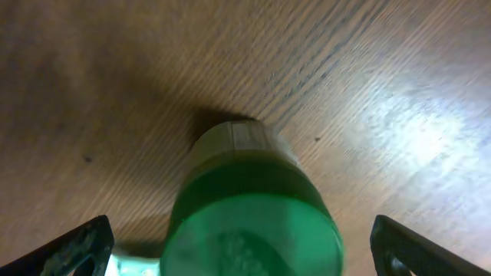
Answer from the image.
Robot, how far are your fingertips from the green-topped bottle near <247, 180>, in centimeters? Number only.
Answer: 2.4
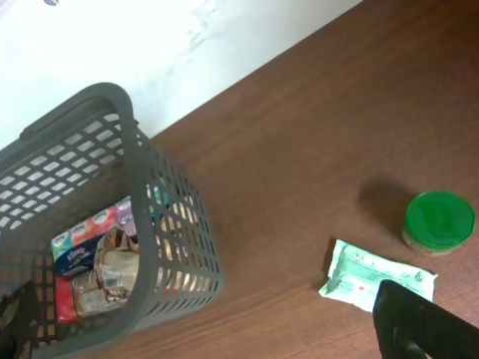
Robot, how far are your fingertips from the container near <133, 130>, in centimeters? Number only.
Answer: 28.7
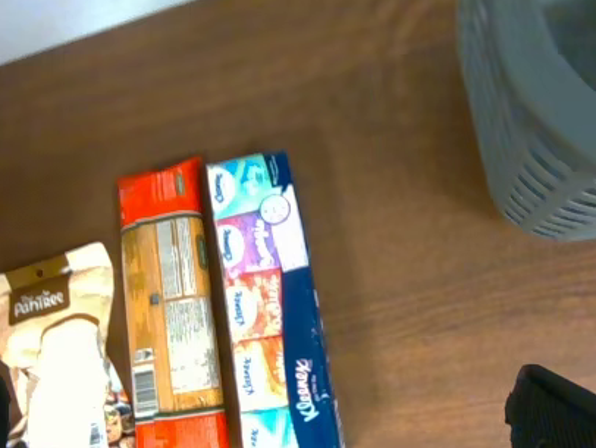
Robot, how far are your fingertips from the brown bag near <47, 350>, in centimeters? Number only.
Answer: 44.3
